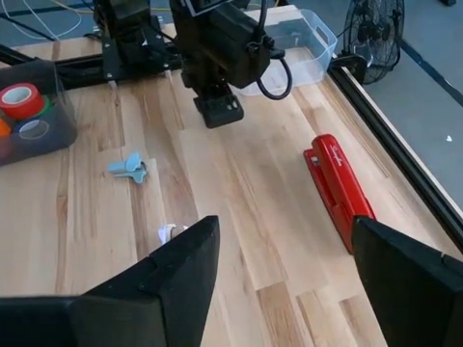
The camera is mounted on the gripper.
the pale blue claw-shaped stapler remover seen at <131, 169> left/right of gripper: Left
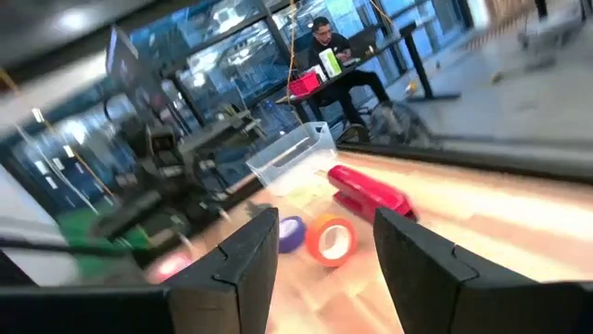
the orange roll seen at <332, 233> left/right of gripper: Right
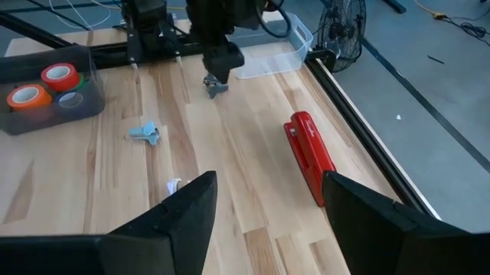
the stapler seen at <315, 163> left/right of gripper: Right
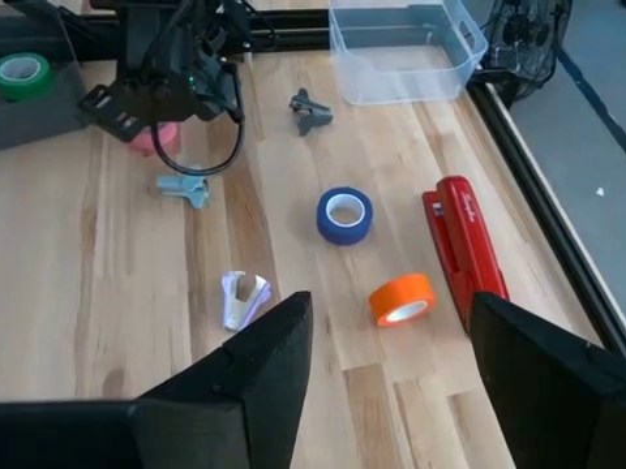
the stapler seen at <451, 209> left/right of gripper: Right
